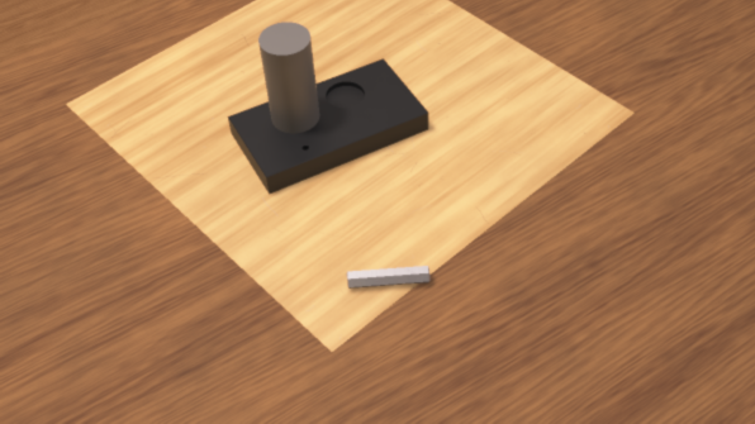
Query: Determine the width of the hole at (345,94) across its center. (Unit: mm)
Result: 24
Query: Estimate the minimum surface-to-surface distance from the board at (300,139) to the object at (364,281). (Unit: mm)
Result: 77
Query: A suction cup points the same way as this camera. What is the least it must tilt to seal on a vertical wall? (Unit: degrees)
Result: 49
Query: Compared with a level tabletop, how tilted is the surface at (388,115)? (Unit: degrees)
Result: 0
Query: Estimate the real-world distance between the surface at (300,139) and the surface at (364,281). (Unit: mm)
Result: 107
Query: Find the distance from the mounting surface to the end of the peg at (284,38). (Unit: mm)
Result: 61
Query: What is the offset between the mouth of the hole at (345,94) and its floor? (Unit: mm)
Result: 4
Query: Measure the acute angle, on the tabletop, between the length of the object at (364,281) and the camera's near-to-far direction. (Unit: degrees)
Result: 89
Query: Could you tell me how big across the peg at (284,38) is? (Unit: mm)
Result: 29
